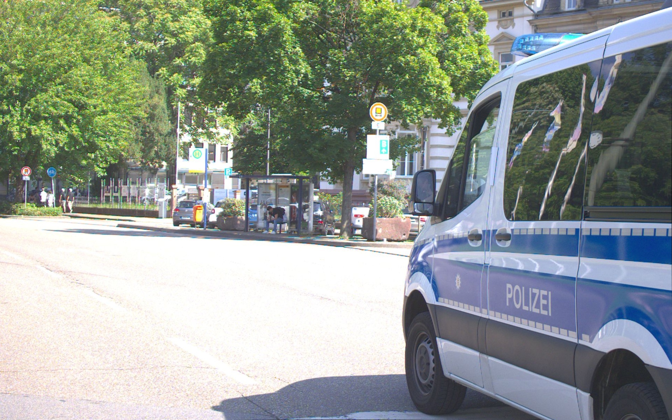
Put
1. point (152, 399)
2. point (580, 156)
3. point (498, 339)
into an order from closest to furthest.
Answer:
point (580, 156)
point (498, 339)
point (152, 399)

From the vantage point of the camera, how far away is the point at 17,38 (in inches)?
2849

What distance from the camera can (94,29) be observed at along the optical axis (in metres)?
76.2

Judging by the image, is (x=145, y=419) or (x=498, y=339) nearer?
(x=498, y=339)

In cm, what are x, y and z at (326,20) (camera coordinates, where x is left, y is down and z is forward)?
(26, -628, 4087)

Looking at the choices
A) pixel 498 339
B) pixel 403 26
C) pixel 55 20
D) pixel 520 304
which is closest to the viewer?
pixel 520 304

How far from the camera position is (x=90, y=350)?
1152cm

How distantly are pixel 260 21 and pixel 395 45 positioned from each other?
462 centimetres

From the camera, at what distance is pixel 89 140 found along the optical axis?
75839 mm

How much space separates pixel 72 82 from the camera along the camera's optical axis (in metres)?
79.4

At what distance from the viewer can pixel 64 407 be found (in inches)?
339

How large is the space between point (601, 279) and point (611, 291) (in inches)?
5.4

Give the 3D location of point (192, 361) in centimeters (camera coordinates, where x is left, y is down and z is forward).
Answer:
(128, 140, 1086)

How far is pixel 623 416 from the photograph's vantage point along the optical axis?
540 cm

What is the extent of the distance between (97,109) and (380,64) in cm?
3896

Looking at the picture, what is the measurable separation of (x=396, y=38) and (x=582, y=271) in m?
34.6

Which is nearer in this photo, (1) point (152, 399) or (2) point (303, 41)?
(1) point (152, 399)

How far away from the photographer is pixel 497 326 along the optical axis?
22.7ft

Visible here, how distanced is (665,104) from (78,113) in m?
71.6

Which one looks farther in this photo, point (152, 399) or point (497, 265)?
point (152, 399)

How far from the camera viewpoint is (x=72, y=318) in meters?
14.3

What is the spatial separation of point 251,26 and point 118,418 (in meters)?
31.4

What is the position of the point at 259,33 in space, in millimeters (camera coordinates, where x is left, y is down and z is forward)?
(2382, -5492, 38358)
